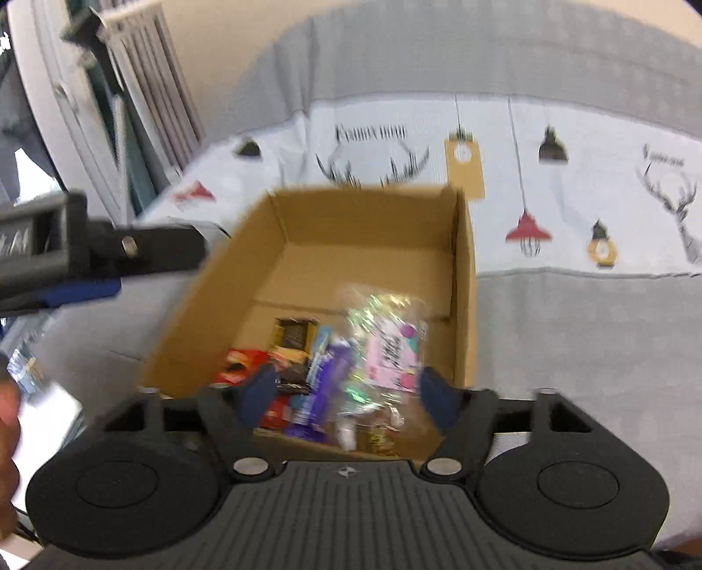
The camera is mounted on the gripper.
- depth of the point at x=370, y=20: 48 centimetres.
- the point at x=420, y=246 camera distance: 46 centimetres.
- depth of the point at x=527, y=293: 41 centimetres.
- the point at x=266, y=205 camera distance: 45 centimetres.
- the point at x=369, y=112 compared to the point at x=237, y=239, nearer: The point at x=237, y=239.
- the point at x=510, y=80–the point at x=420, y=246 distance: 37 centimetres.
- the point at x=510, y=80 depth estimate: 44 centimetres.
